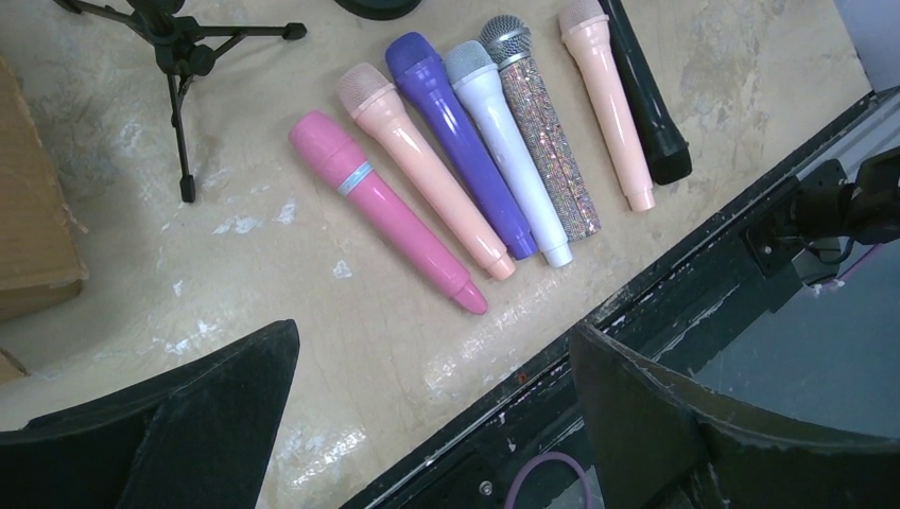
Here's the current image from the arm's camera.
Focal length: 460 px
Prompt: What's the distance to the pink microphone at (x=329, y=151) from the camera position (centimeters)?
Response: ~37.7cm.

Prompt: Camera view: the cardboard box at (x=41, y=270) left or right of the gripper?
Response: Left.

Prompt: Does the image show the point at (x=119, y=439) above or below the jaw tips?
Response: Below.

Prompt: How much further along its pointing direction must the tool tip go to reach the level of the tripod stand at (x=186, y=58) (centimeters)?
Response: ~23.8cm.

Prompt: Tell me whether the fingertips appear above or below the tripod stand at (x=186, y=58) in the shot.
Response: Below.

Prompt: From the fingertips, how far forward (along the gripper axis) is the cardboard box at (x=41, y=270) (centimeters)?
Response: ~9.0cm.

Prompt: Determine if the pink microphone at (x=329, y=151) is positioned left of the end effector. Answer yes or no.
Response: Yes.

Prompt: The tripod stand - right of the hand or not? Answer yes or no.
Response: No.

